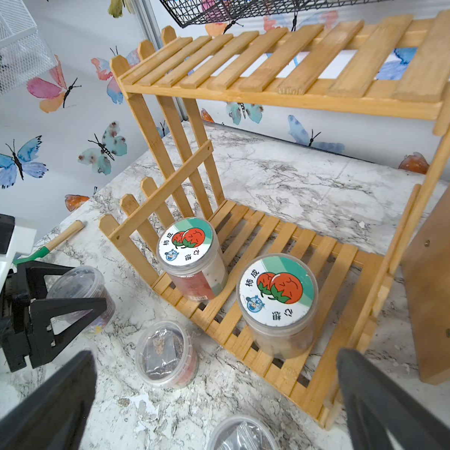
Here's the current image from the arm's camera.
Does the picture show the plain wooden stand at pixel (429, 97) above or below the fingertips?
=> above
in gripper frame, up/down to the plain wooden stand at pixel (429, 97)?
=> 8.4 cm up
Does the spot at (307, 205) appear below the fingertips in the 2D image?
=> no
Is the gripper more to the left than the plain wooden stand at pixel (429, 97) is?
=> yes
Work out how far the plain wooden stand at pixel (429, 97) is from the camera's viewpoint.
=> 11.9 cm
